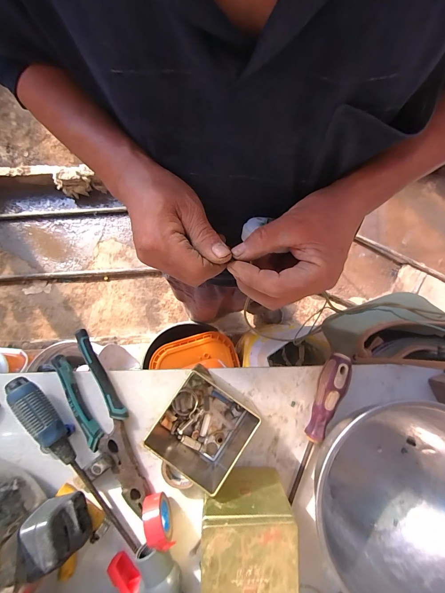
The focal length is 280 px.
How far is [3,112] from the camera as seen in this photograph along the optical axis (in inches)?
72.09

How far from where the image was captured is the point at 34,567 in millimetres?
249

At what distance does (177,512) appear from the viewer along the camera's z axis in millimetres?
331

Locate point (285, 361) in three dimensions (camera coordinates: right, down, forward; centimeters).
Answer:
(16.7, 17.2, 73.7)

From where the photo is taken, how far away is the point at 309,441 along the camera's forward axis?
329 millimetres

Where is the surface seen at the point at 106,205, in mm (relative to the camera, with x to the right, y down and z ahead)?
(-632, -496, 1511)

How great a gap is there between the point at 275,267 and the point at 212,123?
5.29 inches

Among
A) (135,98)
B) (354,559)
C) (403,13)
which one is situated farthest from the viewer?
(354,559)

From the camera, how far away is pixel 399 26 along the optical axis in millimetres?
158

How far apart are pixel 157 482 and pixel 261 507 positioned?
0.442ft

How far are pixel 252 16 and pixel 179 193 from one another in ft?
0.404

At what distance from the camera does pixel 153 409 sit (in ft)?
1.120

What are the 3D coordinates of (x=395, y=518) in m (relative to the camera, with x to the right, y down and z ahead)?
(0.206, 0.264, 0.329)

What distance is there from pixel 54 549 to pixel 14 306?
147.3cm

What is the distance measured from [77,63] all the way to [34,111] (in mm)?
106

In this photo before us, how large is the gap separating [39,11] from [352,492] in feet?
1.809

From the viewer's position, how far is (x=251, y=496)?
0.277 meters

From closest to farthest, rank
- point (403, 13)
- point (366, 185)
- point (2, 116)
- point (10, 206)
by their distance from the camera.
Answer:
point (403, 13) → point (366, 185) → point (10, 206) → point (2, 116)

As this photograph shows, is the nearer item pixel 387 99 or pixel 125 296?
pixel 387 99

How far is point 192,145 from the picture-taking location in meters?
0.243

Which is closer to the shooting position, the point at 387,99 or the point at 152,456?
the point at 387,99

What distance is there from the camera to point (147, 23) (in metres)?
0.169
